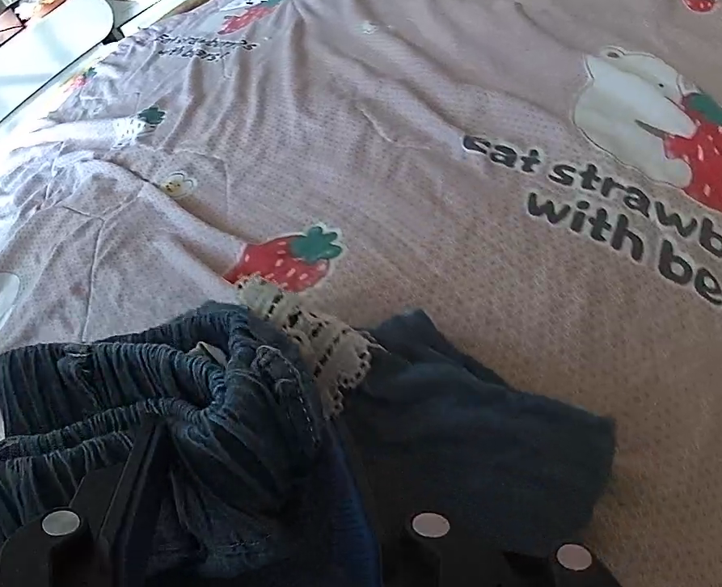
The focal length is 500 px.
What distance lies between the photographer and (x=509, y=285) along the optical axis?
229 mm

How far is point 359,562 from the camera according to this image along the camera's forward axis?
0.080m

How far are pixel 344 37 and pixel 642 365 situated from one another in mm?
412

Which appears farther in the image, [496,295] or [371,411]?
[496,295]

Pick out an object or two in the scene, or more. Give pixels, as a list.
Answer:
- pants (247, 421)

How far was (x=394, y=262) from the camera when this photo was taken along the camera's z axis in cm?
26.1

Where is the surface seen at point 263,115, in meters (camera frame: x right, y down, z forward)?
(-0.078, -0.152, 0.398)

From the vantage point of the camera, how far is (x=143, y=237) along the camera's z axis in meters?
0.343

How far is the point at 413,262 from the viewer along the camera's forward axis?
25.7cm

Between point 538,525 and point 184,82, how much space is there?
534 mm

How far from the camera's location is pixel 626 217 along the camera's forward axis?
0.231 m

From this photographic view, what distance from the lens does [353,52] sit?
0.426 meters

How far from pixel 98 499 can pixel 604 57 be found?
400 mm

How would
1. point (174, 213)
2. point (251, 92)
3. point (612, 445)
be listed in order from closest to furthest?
point (612, 445)
point (174, 213)
point (251, 92)

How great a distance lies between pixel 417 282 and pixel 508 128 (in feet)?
0.431

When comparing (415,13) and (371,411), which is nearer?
(371,411)

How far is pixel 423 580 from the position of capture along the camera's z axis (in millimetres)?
71

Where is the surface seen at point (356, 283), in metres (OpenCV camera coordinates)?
(-0.002, -0.005, 0.259)
